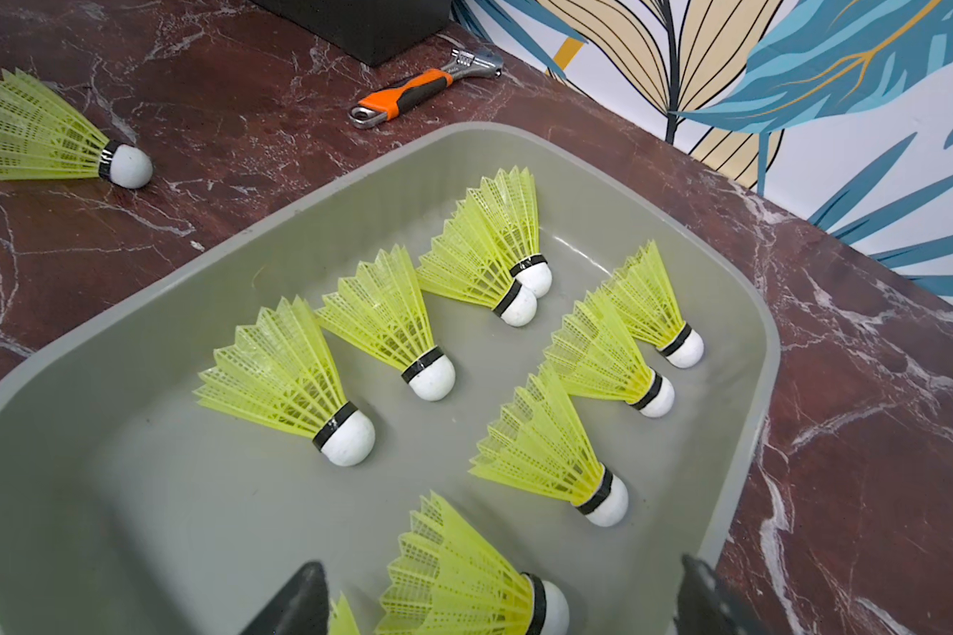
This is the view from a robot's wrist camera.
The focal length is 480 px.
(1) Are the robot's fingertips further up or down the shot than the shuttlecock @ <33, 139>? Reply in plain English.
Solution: The robot's fingertips are further down in the shot.
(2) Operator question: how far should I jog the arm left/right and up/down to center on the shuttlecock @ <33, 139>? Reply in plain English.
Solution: That's 29.6 cm left and 4.3 cm up.
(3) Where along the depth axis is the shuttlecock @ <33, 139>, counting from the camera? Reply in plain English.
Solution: Approximately 30.3 cm.
